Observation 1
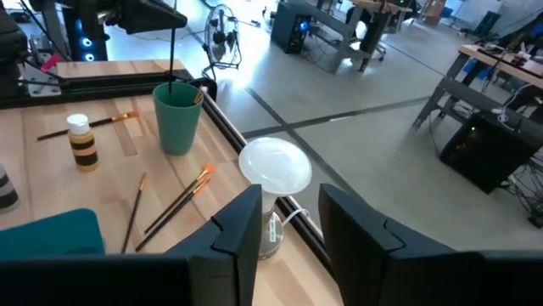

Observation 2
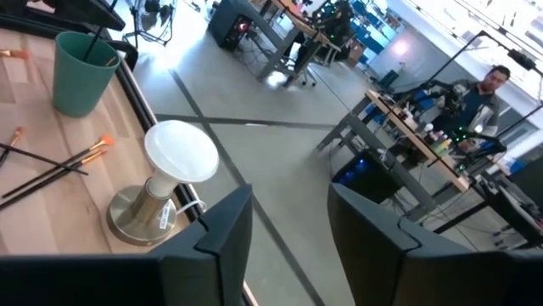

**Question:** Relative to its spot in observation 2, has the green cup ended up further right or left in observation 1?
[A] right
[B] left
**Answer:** A

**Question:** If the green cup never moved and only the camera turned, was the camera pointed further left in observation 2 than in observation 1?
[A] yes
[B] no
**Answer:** B

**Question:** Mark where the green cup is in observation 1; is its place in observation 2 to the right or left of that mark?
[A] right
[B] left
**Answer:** B

